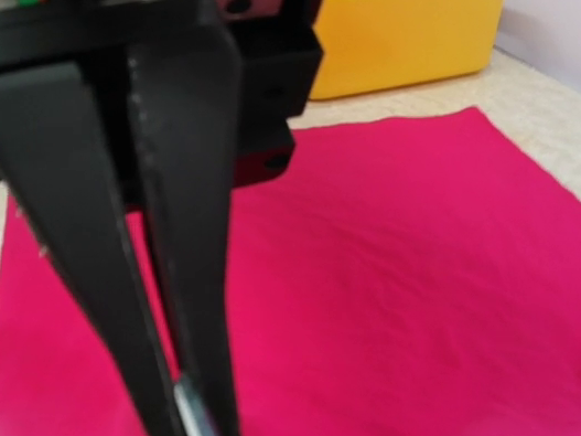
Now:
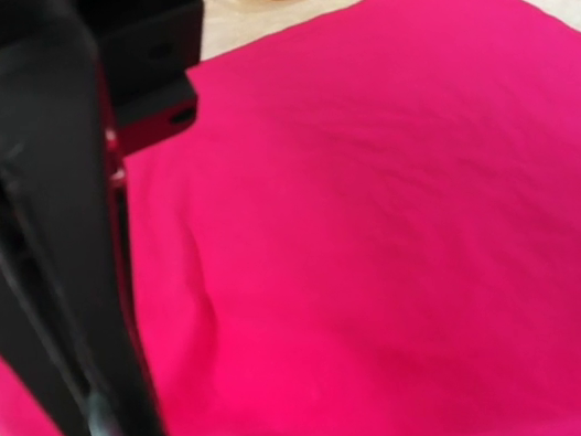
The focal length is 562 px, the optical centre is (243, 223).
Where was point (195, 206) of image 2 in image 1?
hidden
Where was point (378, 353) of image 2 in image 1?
[370, 429]
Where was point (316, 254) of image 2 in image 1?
[321, 334]
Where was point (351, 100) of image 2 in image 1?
[363, 207]
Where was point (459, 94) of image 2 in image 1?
[459, 222]
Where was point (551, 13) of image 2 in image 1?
[546, 168]
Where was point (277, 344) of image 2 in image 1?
[278, 406]
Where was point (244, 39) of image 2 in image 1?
hidden
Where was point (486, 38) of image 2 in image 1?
[488, 178]
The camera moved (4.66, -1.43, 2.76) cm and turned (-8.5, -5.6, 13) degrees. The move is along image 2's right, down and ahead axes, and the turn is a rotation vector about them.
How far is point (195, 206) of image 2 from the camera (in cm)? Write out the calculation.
In image 1: hidden, so can't triangulate
Depth ≈ 35.0 cm
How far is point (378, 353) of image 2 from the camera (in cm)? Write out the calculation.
In image 1: (370, 429)
Lens distortion: too large to triangulate
Depth ≈ 24.3 cm
